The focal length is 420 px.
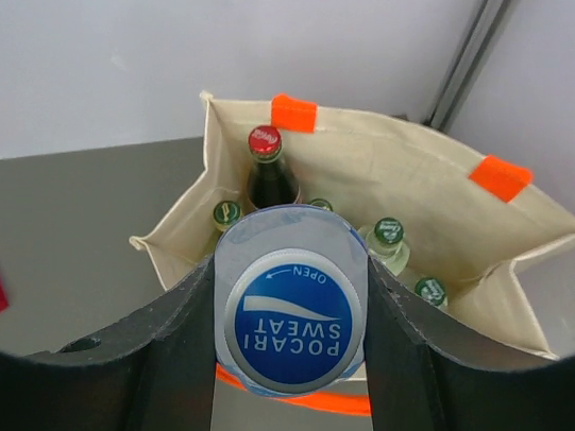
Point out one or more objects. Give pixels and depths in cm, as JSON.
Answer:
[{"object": "bottle", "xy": [290, 315], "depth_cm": 11.1}]

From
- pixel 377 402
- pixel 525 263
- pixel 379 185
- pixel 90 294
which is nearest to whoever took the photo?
pixel 377 402

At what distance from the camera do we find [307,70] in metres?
0.529

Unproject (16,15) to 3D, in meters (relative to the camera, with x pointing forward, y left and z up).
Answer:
(0.418, 0.270, 0.200)

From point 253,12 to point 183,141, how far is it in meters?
0.252

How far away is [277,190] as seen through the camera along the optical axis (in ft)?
1.326

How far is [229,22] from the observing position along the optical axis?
448 mm

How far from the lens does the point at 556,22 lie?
0.363 m

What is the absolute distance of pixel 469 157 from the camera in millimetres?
334

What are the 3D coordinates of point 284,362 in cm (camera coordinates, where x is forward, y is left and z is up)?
(11.0, 0.1, -3.9)

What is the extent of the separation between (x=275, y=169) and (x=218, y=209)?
0.066 m

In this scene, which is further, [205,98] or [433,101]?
[433,101]

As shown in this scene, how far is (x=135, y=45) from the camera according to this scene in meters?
0.465

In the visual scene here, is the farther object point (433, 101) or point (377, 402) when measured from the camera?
point (433, 101)

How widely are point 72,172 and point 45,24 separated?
243mm

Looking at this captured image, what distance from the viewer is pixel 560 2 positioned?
35.5 cm

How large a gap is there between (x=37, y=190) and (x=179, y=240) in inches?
14.71

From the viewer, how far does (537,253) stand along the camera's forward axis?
0.969 ft
